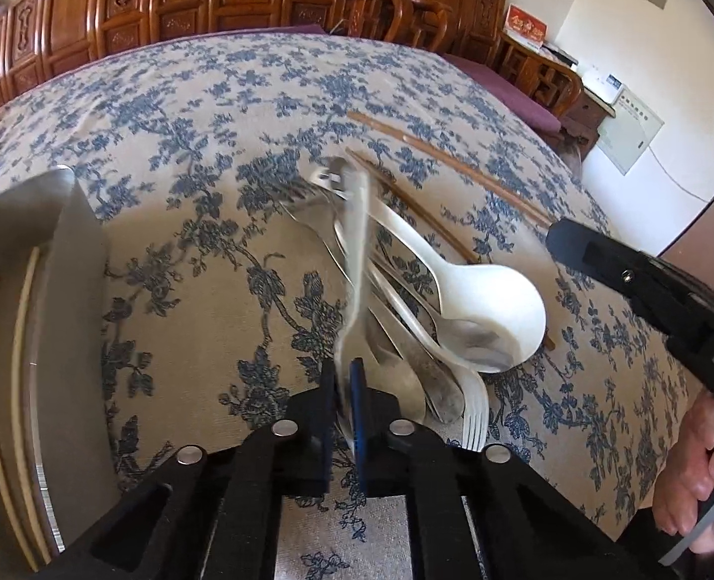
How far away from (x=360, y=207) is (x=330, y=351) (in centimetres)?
8.3

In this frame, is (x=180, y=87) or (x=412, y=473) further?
(x=180, y=87)

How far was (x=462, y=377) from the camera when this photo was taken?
143mm

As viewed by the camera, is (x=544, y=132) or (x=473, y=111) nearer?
(x=473, y=111)

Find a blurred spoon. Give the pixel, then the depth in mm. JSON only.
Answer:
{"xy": [356, 250], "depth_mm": 167}

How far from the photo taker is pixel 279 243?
16.8 cm

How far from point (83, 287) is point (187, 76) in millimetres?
320

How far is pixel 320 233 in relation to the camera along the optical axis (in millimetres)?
179

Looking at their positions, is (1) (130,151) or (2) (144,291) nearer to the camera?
(2) (144,291)

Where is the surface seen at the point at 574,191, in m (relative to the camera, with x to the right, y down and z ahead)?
(0.294, -0.132, 0.323)

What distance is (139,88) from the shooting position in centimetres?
24.1

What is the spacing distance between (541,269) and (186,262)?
0.248 metres

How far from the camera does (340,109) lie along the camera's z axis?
266 millimetres

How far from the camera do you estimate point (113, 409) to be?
0.331 ft

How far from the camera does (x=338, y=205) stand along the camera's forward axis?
19.1 centimetres

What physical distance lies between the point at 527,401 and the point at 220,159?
0.259 meters

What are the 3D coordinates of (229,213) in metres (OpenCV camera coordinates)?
(-0.077, -0.047, 0.172)

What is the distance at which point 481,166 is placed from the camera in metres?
0.272
